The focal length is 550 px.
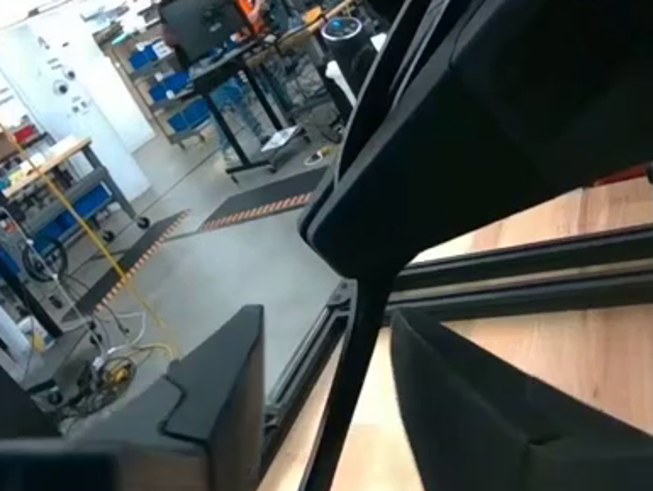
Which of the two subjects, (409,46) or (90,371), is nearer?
(409,46)

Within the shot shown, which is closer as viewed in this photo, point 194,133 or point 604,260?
point 604,260

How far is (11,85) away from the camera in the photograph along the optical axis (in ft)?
15.72

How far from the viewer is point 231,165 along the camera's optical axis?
195.45 inches

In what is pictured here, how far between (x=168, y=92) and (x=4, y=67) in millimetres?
1559

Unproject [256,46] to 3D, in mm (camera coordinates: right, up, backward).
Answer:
(-561, 1585, -4312)

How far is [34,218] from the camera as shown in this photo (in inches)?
149.53

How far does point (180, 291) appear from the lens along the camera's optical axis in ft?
10.99

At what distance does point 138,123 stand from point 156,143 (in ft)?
0.95

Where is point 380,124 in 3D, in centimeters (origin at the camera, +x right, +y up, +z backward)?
(1.0, 2.2, -10.0)

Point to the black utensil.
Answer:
(341, 389)

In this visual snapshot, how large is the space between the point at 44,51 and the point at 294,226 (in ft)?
11.38

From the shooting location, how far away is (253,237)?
11.590ft

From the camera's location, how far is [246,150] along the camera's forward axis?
192.44 inches

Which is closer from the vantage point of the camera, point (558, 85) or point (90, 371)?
point (558, 85)

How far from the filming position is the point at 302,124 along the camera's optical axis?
188.51 inches

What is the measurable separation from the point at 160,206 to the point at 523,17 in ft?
18.26

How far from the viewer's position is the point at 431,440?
0.09m
